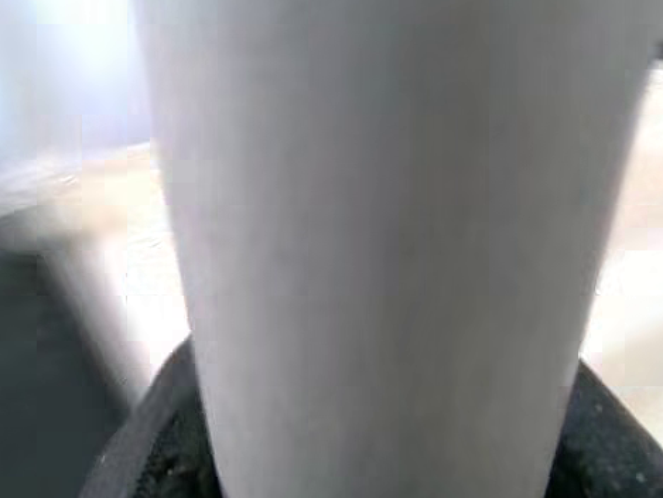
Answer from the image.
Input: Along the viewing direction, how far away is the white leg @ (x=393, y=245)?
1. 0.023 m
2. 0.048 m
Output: 2. 0.048 m
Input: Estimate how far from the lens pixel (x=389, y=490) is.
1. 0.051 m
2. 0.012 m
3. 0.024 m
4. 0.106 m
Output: 1. 0.051 m
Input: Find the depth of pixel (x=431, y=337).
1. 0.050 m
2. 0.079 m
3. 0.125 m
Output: 1. 0.050 m
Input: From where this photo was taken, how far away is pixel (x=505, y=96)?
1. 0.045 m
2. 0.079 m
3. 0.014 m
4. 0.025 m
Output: 1. 0.045 m
